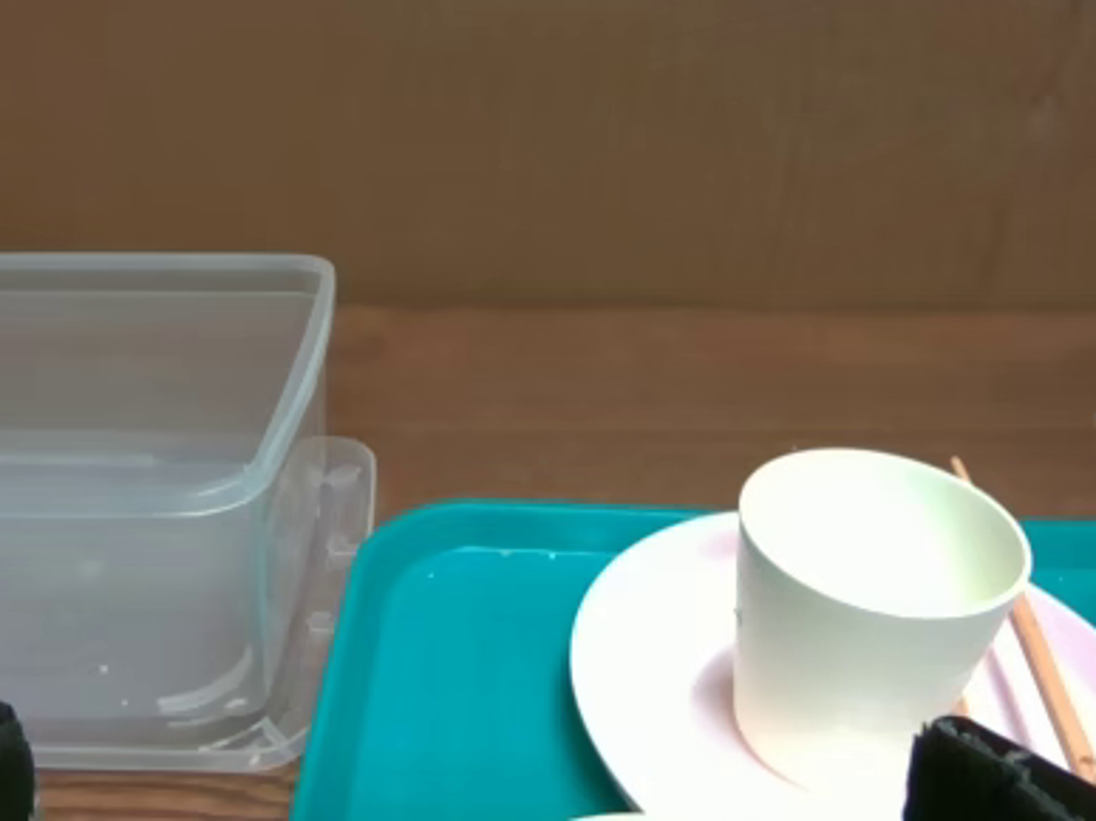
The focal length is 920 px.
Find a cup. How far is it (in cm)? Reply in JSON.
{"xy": [873, 610], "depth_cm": 22.6}
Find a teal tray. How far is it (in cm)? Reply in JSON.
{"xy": [446, 680], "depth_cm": 32.5}
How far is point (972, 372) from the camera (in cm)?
53.9
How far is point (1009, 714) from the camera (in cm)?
28.5
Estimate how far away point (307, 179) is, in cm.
58.1
